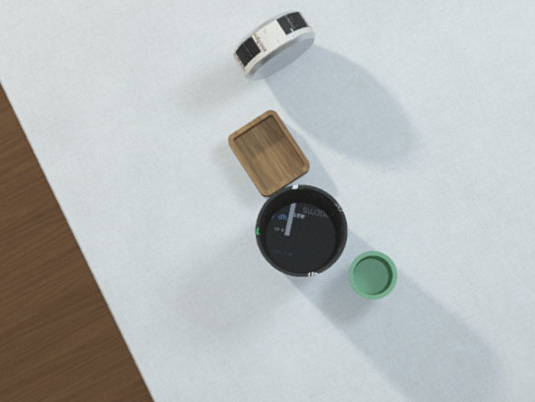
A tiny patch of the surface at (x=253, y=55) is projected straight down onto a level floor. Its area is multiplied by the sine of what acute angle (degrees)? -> Around 49°.
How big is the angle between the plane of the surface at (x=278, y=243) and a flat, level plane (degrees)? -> Around 0°.
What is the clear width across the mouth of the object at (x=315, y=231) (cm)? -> Around 8.3 centimeters.
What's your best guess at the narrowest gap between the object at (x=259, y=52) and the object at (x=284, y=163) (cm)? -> Around 3.4 centimeters.
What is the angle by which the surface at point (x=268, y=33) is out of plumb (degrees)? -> Around 86°.
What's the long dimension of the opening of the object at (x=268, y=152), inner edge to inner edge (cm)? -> Around 6.6 centimeters.
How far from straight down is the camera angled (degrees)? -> Around 6°.
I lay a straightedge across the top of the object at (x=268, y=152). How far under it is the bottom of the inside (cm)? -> Around 1.5 centimeters.
